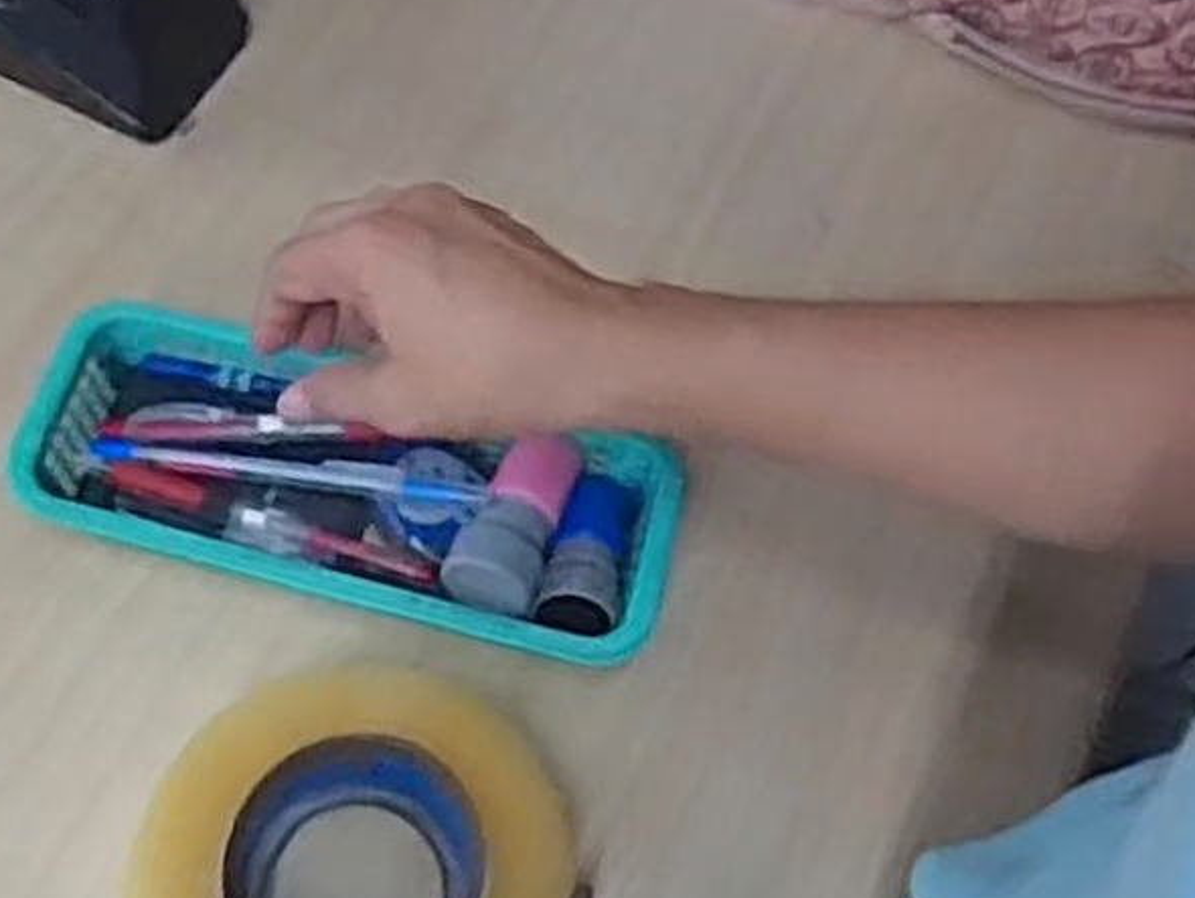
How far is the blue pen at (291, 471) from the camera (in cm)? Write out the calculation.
Opposite edges: (96, 451), (486, 486)
Actual size across the view ≈ 13.6 cm
Apparent size = √((486 − 96)² + (486 − 451)²) = 392 px
Focal length ≈ 1560 px
Distance from the camera = focal length × actual size / apparent size = 1560 × 13.6 / 392 = 54.1 cm
